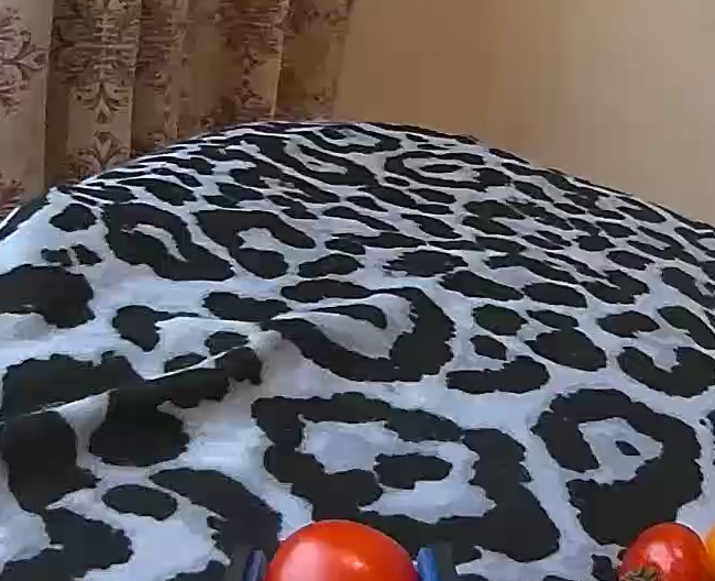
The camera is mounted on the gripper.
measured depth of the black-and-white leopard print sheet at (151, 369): 0.212 meters
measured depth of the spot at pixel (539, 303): 0.311 meters
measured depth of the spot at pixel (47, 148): 0.599 meters
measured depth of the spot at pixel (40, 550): 0.151 meters
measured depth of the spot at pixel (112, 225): 0.278 meters
